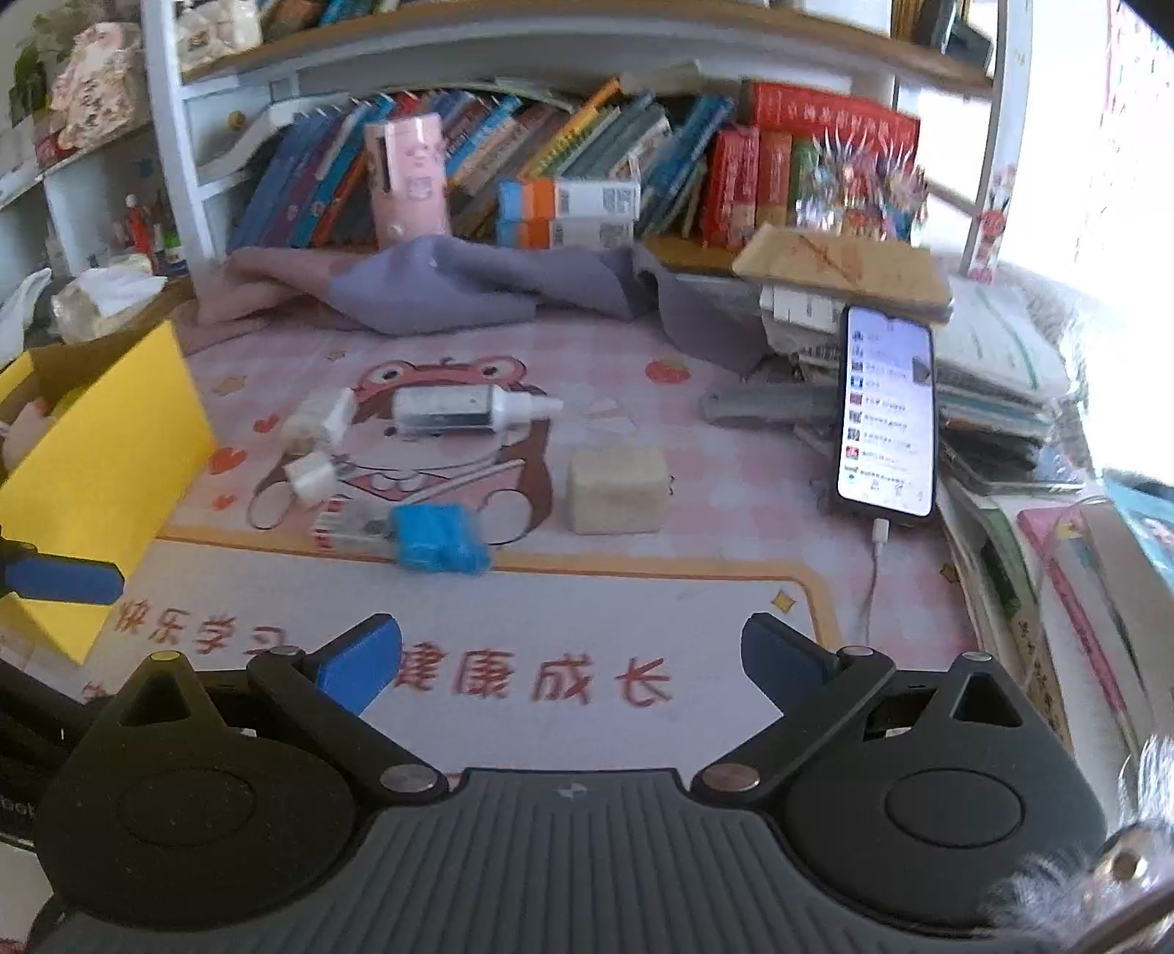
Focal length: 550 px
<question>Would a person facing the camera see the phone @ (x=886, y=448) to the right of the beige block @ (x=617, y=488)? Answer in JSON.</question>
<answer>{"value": "no"}</answer>
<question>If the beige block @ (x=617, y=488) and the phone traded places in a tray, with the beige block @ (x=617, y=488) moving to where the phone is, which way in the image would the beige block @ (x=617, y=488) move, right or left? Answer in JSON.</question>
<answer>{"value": "right"}</answer>
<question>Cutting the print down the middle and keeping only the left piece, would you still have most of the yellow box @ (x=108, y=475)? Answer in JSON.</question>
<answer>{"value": "yes"}</answer>
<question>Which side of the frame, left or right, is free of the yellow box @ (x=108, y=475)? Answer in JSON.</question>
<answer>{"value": "right"}</answer>
